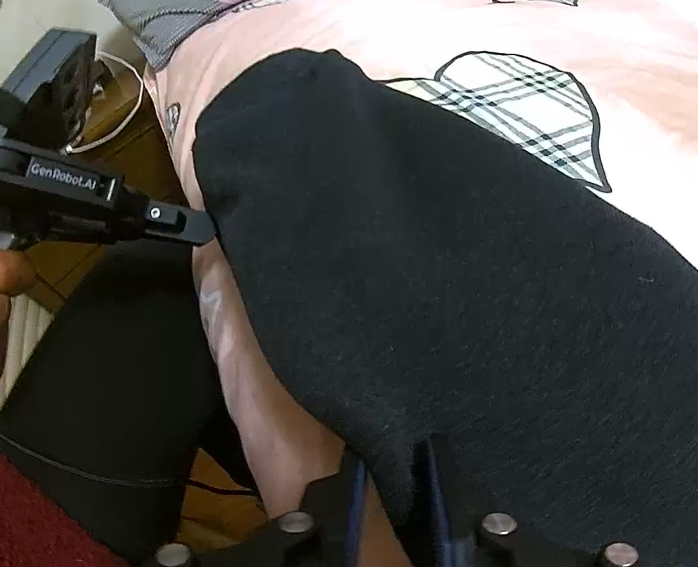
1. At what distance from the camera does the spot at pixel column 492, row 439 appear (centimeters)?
10.8 centimeters
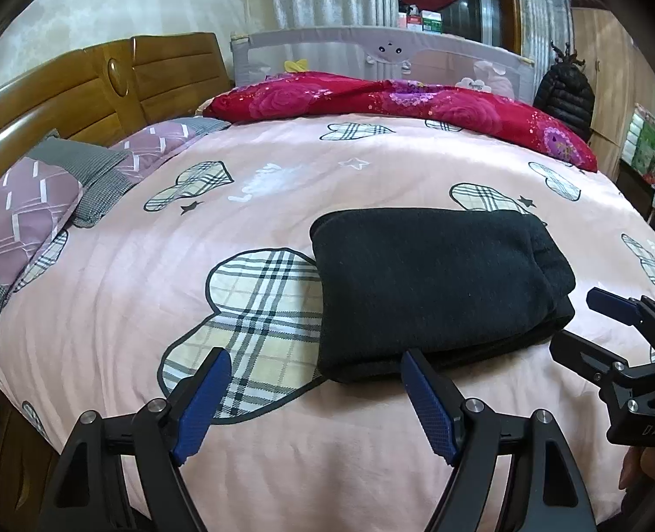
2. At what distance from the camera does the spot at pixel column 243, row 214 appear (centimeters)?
37.4 centimeters
